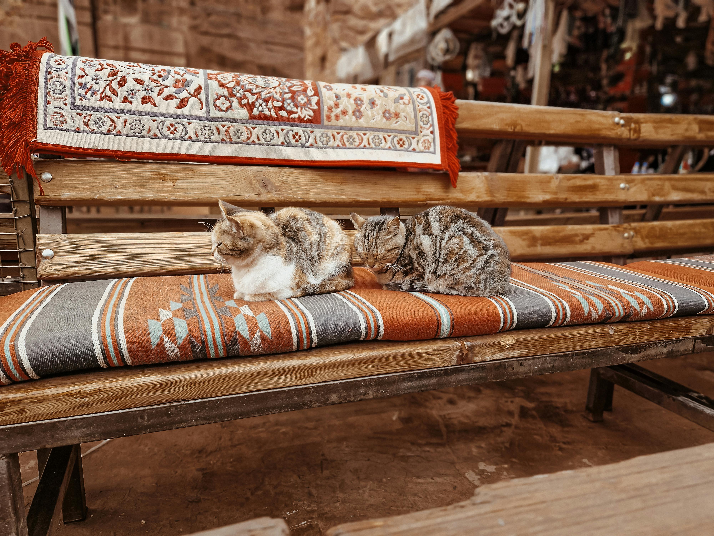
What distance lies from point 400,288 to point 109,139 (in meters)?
1.32

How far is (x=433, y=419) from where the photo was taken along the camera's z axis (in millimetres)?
2383

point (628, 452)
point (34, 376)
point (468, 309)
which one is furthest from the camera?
point (628, 452)

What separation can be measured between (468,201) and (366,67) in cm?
685

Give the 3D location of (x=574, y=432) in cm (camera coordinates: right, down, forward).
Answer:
(123, 93, 227)

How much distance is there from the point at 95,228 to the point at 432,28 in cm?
535

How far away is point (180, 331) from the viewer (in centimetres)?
110

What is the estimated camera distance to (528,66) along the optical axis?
233 inches

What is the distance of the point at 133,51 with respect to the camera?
8.76 m

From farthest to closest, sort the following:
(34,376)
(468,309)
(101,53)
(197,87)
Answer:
(101,53), (197,87), (468,309), (34,376)

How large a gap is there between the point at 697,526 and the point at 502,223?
83.5 inches

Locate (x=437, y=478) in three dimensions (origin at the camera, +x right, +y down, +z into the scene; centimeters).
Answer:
(38, 98, 188)

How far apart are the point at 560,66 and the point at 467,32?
2.41m

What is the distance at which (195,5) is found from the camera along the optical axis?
9.26 meters

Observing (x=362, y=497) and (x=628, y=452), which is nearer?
(x=362, y=497)

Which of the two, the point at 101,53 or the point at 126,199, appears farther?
the point at 101,53

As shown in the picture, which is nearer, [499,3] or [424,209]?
[424,209]

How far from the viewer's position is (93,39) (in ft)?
27.9

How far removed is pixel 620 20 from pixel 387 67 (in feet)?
12.3

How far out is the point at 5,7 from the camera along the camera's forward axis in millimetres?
7379

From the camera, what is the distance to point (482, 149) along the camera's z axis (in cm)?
608

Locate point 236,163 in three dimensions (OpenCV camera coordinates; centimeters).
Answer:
(-55, -47, 182)

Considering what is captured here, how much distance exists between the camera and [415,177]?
2.11 m
